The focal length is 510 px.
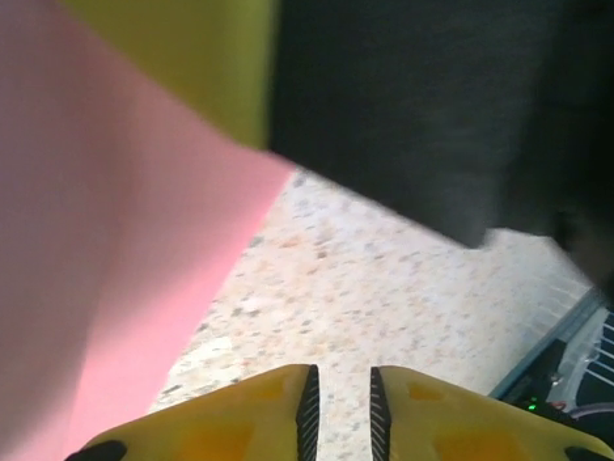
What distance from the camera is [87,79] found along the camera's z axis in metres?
0.082

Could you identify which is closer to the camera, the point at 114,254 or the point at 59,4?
the point at 59,4

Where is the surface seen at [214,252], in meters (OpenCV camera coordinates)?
(-0.021, 0.005, 0.116)

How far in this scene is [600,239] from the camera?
0.069m

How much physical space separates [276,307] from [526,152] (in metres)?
0.092

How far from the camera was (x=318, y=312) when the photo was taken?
156 mm

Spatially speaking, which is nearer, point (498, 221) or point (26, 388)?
point (498, 221)

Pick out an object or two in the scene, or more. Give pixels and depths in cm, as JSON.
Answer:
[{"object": "pink paper", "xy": [51, 256], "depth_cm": 9.0}]

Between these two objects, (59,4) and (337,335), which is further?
(337,335)

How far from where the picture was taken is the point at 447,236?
65 mm

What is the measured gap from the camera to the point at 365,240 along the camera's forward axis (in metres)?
0.159

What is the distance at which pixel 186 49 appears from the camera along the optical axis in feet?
0.183

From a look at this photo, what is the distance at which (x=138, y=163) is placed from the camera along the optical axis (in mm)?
94

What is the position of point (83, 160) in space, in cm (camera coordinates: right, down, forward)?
(-3.7, -1.2, 8.7)

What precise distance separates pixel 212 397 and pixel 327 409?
0.117 meters

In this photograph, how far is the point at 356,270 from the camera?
162 mm

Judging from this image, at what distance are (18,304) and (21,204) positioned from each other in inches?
0.71

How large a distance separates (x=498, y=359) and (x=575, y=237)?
11.11 inches
